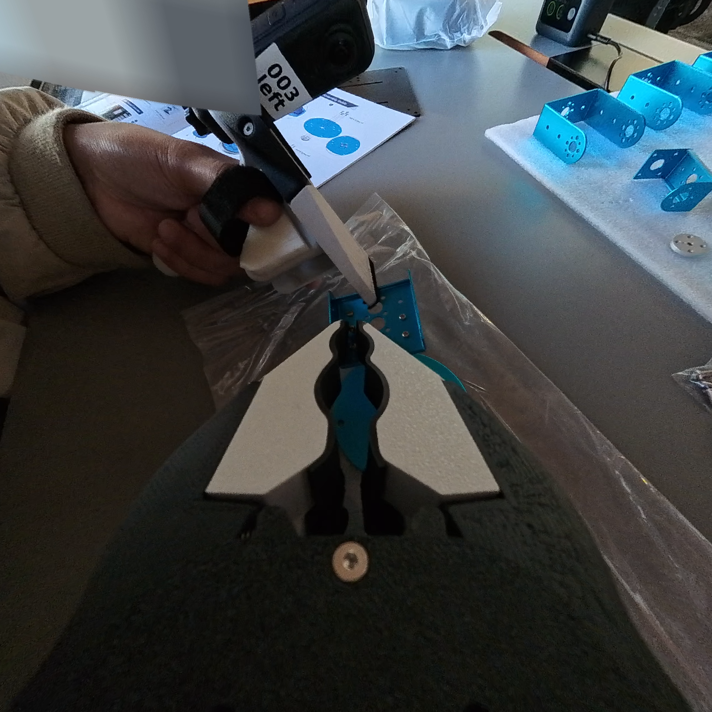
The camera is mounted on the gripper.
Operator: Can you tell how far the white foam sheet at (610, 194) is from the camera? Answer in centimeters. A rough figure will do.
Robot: 24 cm
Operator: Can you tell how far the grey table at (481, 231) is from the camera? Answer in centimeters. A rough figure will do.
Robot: 24 cm
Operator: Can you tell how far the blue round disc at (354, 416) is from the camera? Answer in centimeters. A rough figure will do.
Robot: 17 cm
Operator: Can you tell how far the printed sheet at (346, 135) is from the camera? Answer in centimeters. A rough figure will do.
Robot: 32 cm
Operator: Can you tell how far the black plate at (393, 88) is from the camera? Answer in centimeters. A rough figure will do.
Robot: 37 cm
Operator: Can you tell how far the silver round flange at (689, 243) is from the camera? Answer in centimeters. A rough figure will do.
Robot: 21 cm
